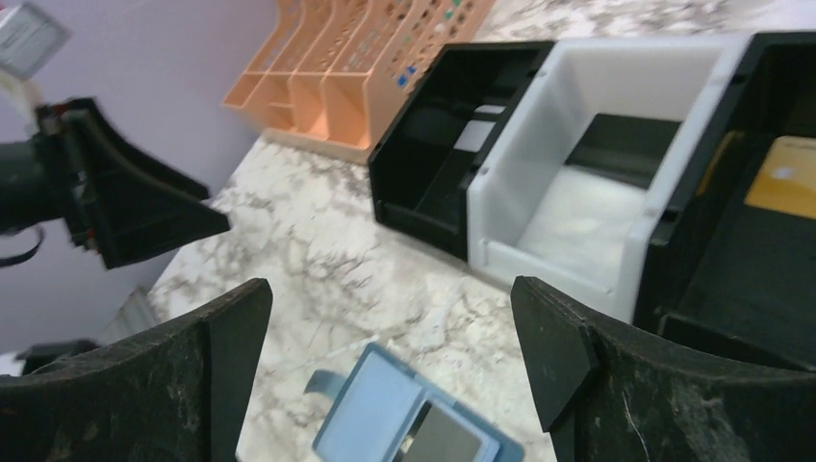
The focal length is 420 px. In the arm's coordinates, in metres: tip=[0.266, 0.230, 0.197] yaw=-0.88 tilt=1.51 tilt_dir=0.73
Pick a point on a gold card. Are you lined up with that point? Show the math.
Gold card: pixel (783, 188)
Where the gripper would land if it went straight down: (543, 396)
Gap right in the image ≈ 0.173 m
Gap up in the image ≈ 0.098 m
Image right, in the arm's axes = (cos(yaw), sin(yaw)) = (cos(-0.88), sin(-0.88)) = (0.637, -0.771)
Image up, in the arm's axes = (-sin(yaw), cos(yaw)) = (0.771, 0.637)
Move = gap right × image right + gap up × image up = 0.173 × (0.637, -0.771) + 0.098 × (0.771, 0.637) = (0.186, -0.071) m
Target = tip + move = (0.266, 0.230) + (0.186, -0.071) = (0.452, 0.159) m
Distance to move = √(0.186² + (-0.071)²) = 0.199 m
Lined up (within 0.02 m)? 0.199 ≥ 0.02, so no
